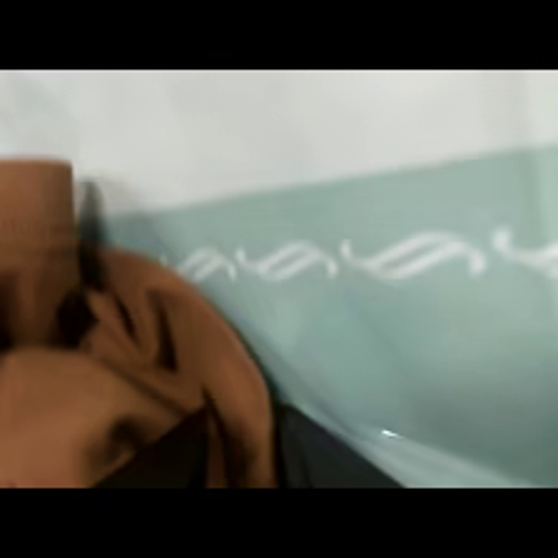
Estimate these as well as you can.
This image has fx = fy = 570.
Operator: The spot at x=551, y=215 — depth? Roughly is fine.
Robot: 9cm
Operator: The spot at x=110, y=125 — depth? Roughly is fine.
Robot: 15cm
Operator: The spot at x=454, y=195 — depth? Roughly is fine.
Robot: 10cm
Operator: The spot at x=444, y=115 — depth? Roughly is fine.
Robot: 9cm
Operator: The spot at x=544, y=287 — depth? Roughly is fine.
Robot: 10cm
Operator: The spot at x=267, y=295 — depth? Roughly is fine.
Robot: 14cm
